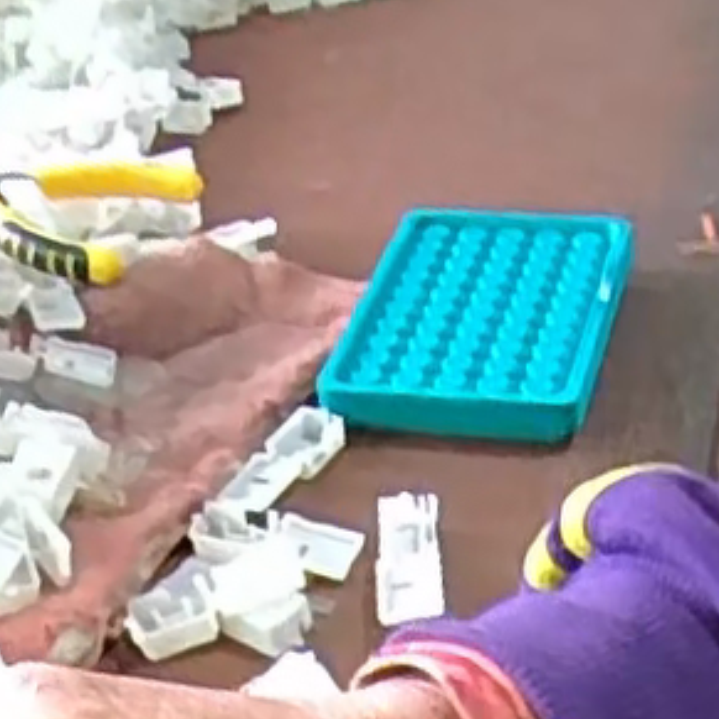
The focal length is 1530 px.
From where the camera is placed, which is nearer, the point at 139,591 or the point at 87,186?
the point at 139,591

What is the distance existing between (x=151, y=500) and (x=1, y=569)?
0.182 ft

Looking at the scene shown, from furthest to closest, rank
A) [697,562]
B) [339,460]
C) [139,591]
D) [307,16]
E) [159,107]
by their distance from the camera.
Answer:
[307,16] → [159,107] → [339,460] → [139,591] → [697,562]

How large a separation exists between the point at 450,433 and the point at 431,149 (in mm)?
264

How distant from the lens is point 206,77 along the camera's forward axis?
0.862 m

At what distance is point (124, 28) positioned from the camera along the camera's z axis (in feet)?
2.908

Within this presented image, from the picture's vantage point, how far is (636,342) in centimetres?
60.2

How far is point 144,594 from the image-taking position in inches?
18.85

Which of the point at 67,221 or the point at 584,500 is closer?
the point at 584,500

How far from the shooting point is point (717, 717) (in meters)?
0.277

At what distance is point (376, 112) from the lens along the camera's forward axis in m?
0.807

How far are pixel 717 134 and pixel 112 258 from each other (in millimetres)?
327

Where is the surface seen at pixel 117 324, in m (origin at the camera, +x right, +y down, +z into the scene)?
(-0.098, -0.014, 0.612)

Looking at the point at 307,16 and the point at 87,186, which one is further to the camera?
the point at 307,16

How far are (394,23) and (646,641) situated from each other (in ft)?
2.238

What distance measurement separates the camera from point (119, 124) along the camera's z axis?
2.621 feet

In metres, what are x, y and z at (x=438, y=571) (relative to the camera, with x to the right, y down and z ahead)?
(0.025, 0.066, 0.480)

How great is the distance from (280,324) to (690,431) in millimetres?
168

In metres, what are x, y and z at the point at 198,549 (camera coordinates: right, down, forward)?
(-0.053, 0.063, 0.505)

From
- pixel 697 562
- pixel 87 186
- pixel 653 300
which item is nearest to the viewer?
pixel 697 562

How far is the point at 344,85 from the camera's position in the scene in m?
0.844

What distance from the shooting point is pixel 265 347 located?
1.961 feet

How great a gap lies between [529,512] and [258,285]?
0.180 meters
